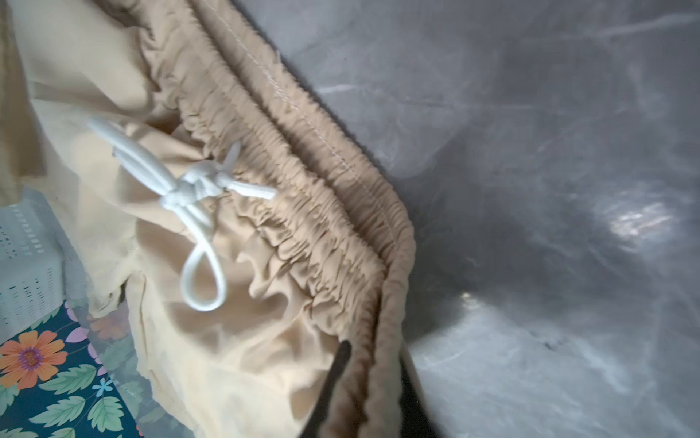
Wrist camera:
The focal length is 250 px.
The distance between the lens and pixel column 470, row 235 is 10.0 centimetres.
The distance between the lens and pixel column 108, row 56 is 13.5 centimetres.
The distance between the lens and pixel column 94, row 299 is 30.3 centimetres.
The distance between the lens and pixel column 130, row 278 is 25.8 centimetres.
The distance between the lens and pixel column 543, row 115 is 8.0 centimetres.
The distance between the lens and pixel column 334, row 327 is 11.8 centimetres.
